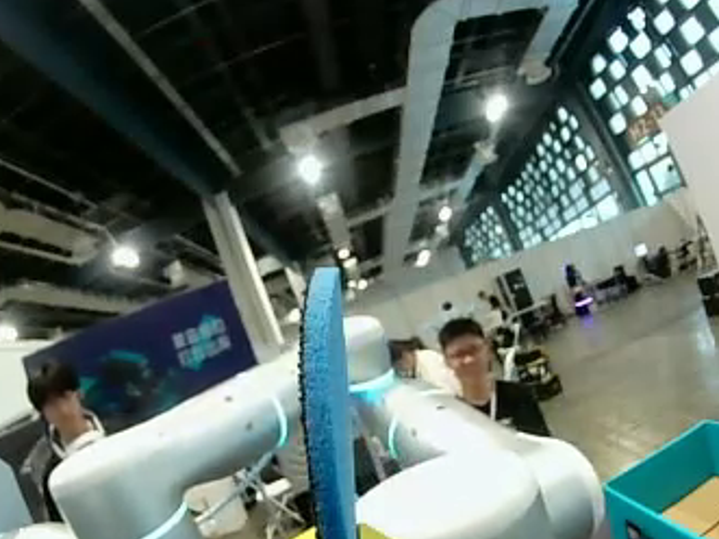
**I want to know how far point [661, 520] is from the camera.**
About 0.496 m from the camera.

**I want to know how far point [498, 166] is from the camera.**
About 7.969 m from the camera.

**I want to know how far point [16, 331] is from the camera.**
About 5.506 m from the camera.

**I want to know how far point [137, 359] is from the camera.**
About 1.772 m from the camera.

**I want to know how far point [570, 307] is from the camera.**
About 7.076 m from the camera.

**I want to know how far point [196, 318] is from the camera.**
About 1.893 m from the camera.

